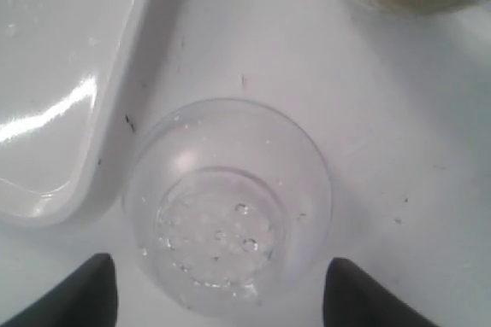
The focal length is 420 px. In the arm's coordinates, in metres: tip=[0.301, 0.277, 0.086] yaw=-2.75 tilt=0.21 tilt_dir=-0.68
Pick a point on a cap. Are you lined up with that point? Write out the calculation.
Cap: at (229, 206)
Spot straight below the gripper: (232, 239)
Gap right in the picture ≈ -0.002 m
Gap up in the picture ≈ 0.015 m
Picture right, in the arm's axes = (cos(yaw), sin(yaw)) = (cos(-2.75), sin(-2.75)) = (-0.924, -0.382)
Picture up, in the arm's axes = (-sin(yaw), cos(yaw)) = (0.382, -0.924)
Move = gap right * picture right + gap up * picture up = -0.002 * (-0.924, -0.382) + 0.015 * (0.382, -0.924) = (0.008, -0.013) m
Target = tip + move = (0.301, 0.277) + (0.008, -0.013) = (0.309, 0.264) m
Length of the move = sqrt(0.008^2 + (-0.013)^2) = 0.015 m
Lined up (within 0.02 m)? 0.015 < 0.02, so yes
